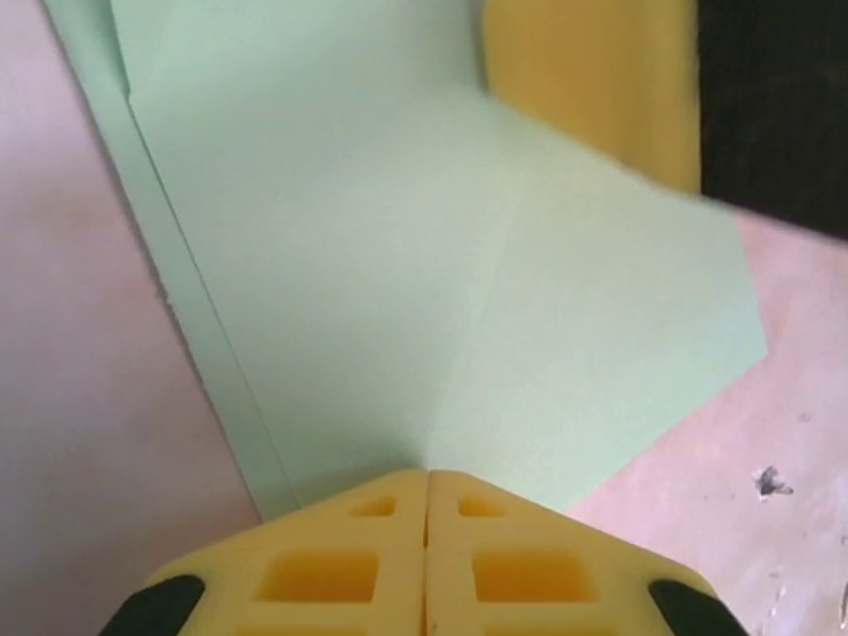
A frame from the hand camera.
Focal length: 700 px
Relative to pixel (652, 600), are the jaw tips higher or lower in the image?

In the image, the jaw tips appear higher than pixel (652, 600).

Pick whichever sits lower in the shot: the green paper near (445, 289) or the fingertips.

In the shot, the fingertips appear lower than the green paper near (445, 289).

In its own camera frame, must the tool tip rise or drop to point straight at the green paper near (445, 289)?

For pointing at the green paper near (445, 289), the required shift in the wrist image is up.

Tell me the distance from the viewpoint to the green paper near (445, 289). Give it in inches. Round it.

The green paper near (445, 289) appears at a camera distance of 4 in.

